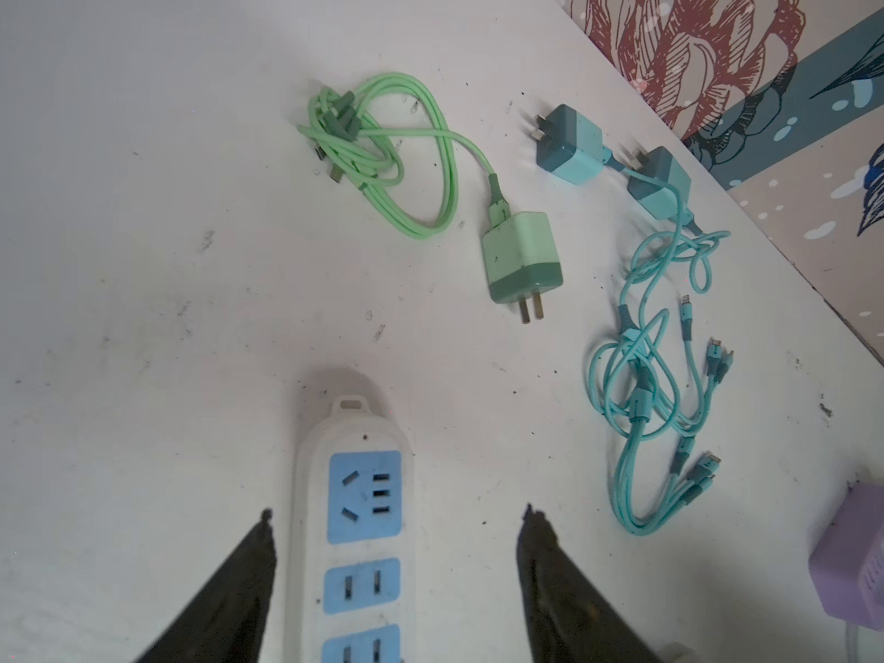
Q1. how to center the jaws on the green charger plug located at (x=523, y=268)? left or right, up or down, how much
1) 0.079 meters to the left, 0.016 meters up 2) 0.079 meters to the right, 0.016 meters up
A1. 2

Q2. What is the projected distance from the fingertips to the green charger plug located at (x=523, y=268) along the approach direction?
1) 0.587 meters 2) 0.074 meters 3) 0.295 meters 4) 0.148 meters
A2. 4

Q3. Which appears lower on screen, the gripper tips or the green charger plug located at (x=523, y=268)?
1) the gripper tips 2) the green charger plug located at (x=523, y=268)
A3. 1

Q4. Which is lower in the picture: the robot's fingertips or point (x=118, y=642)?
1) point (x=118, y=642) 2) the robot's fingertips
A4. 1

